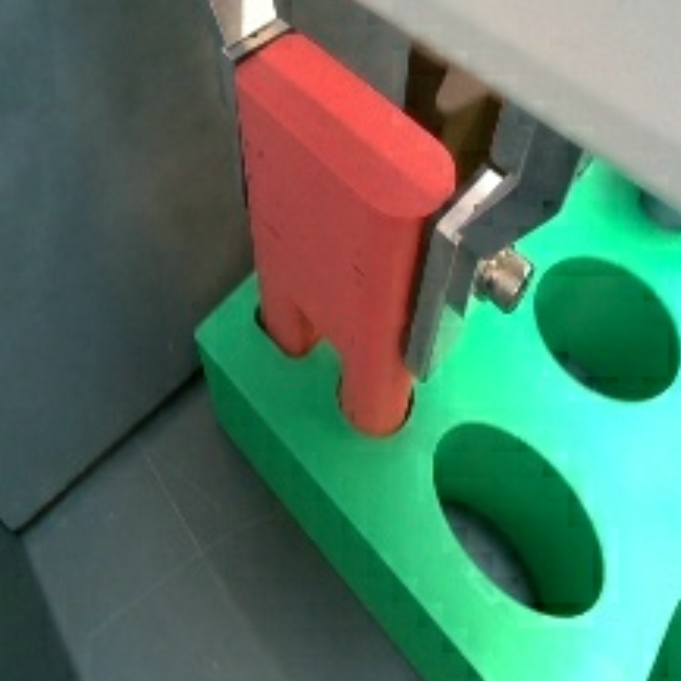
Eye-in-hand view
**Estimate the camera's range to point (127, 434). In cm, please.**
22.3 centimetres.

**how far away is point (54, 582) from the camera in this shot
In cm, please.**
19.2 centimetres.

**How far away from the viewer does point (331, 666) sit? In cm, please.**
18.2 centimetres.

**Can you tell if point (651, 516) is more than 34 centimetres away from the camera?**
No.

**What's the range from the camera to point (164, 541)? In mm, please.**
201 millimetres.

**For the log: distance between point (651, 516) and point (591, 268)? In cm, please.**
8.4 centimetres.

